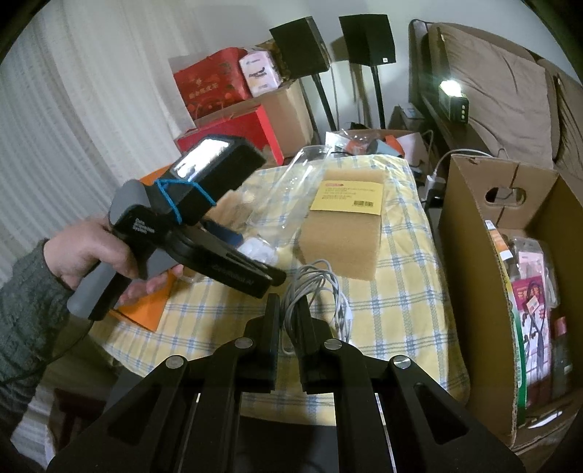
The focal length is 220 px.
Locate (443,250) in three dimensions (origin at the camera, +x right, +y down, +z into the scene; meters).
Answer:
(0.251, 0.016, 0.291)

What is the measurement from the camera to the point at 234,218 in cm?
36.8

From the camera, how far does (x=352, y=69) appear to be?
77.5 centimetres

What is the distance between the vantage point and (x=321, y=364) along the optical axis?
0.069 m

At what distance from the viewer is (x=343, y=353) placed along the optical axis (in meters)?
0.068

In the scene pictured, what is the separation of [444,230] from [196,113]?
0.835 m

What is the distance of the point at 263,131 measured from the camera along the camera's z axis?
0.651 m

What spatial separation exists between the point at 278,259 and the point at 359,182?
0.138 m

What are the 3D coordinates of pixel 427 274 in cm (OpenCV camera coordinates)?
(15.5, 3.7, 20.6)

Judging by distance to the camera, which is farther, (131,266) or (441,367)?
(441,367)

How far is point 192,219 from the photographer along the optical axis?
124mm

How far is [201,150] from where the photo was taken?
13.0cm

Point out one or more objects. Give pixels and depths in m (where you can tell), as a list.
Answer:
- cardboard box (470, 233): 0.186 m
- coiled white cable (317, 287)

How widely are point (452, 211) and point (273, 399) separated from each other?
0.319m

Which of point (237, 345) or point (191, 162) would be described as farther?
point (191, 162)

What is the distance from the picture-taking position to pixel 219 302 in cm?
26.5

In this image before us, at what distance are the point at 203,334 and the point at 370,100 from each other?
113.9cm

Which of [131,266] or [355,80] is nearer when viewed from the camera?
[131,266]
